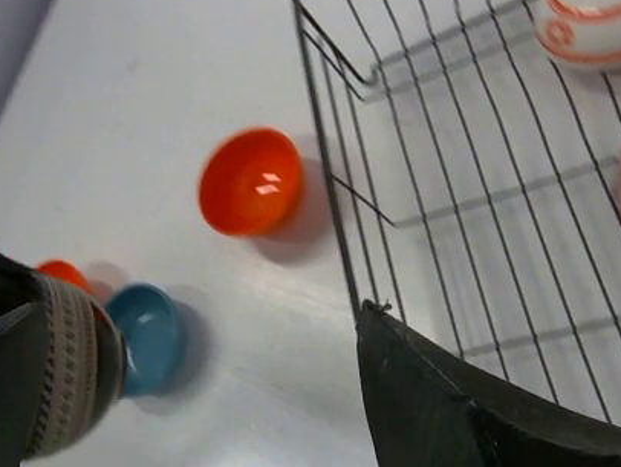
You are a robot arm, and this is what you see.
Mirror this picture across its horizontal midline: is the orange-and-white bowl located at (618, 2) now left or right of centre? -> right
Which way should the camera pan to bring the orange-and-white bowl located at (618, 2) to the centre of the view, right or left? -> right
